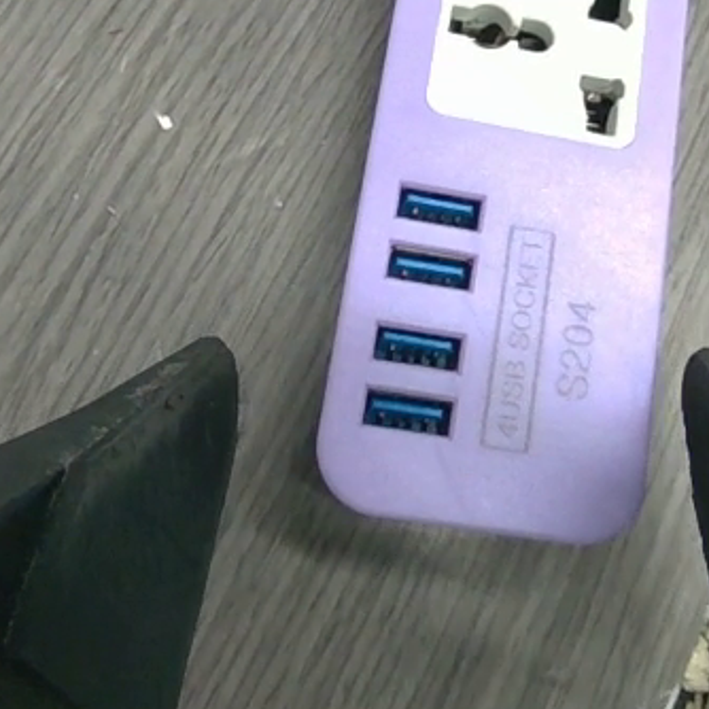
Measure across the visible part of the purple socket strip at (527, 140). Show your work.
True size ~ 4.7 cm
Edge pixels: (376, 119), (673, 161)
Size in pixels = sqrt((673 - 376)**2 + (161 - 119)**2) = 300 px
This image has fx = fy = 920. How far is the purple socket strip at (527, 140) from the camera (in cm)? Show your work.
Depth = focal length * true size / size in pixels = 920 * 4.7 / 300 = 14.4 cm
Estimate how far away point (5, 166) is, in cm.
16.0
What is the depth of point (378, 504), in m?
0.13
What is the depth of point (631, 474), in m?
0.13
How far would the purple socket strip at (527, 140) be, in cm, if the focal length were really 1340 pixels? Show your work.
Depth = focal length * true size / size in pixels = 1340 * 4.7 / 300 = 21.0 cm
